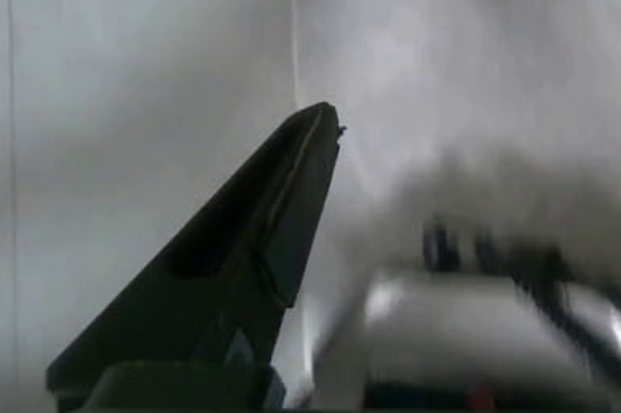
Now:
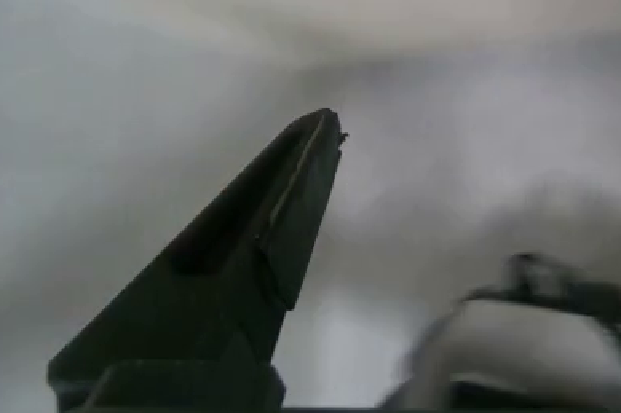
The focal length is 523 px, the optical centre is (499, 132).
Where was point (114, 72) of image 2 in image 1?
out of view
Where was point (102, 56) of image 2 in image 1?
out of view
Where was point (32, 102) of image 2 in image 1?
out of view
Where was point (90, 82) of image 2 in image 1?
out of view
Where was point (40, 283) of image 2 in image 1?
out of view
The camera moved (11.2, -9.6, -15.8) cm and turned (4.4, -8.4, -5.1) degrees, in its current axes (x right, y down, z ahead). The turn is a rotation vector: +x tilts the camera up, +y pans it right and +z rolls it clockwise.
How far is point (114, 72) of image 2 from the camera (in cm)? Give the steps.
In image 1: out of view, so can't triangulate
Depth ≈ 66.4 cm
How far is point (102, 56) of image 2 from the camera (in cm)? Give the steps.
In image 1: out of view, so can't triangulate
Depth ≈ 65.2 cm
